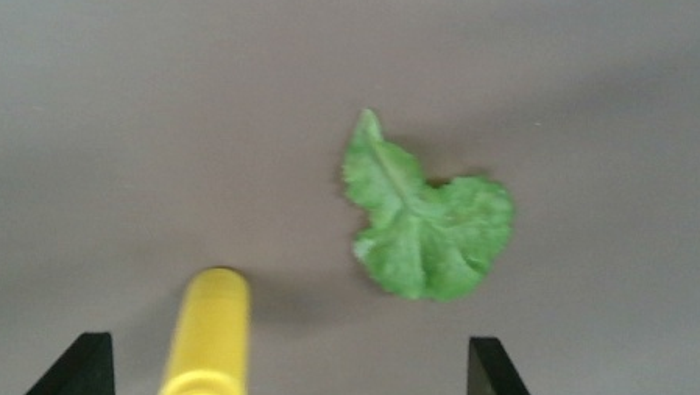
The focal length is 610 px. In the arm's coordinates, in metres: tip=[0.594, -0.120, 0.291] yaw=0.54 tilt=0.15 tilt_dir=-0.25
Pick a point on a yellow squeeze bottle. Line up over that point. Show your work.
Yellow squeeze bottle: pixel (201, 394)
Going straight down, the gripper lands at: (276, 127)
Error right in the image: about -0.049 m
Error up in the image: about -0.120 m
Image right, in the arm's axes = (cos(yaw), sin(yaw)) = (cos(0.54), sin(0.54)) = (0.858, 0.514)
Image up, in the arm's axes = (-sin(yaw), cos(yaw)) = (-0.514, 0.858)
Move = error right * image right + error up * image up = -0.049 * (0.858, 0.514) + (-0.120) * (-0.514, 0.858) = (0.020, -0.128) m
New position = tip + move = (0.594, -0.120) + (0.020, -0.128) = (0.614, -0.248) m
Length of the move = sqrt(0.020^2 + (-0.128)^2) = 0.130 m
Lined up already (within 0.02 m)? 0.130 >= 0.02, so no
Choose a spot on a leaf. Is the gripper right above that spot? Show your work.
Leaf: pixel (431, 244)
Going straight down, the gripper lands at: (276, 127)
Error right in the image: about 0.116 m
Error up in the image: about -0.096 m
Image right, in the arm's axes = (cos(yaw), sin(yaw)) = (cos(0.54), sin(0.54)) = (0.858, 0.514)
Image up, in the arm's axes = (-sin(yaw), cos(yaw)) = (-0.514, 0.858)
Move = error right * image right + error up * image up = 0.116 * (0.858, 0.514) + (-0.096) * (-0.514, 0.858) = (0.149, -0.023) m
New position = tip + move = (0.594, -0.120) + (0.149, -0.023) = (0.743, -0.143) m
Length of the move = sqrt(0.149^2 + (-0.023)^2) = 0.151 m
Lined up (within 0.02 m)? 0.151 >= 0.02, so no
